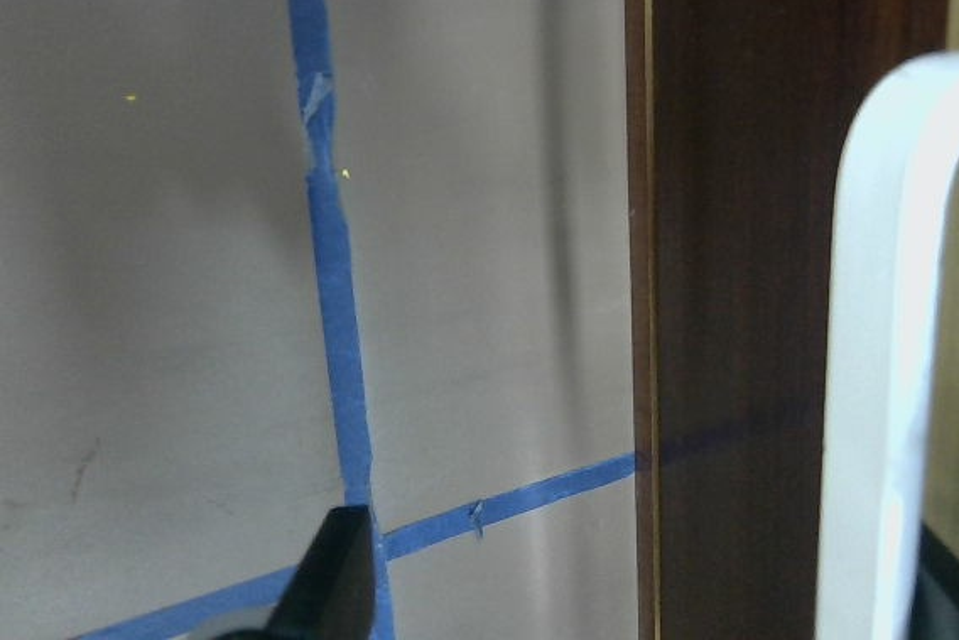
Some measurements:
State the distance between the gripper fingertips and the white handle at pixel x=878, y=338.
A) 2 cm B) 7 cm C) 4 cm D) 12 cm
B)

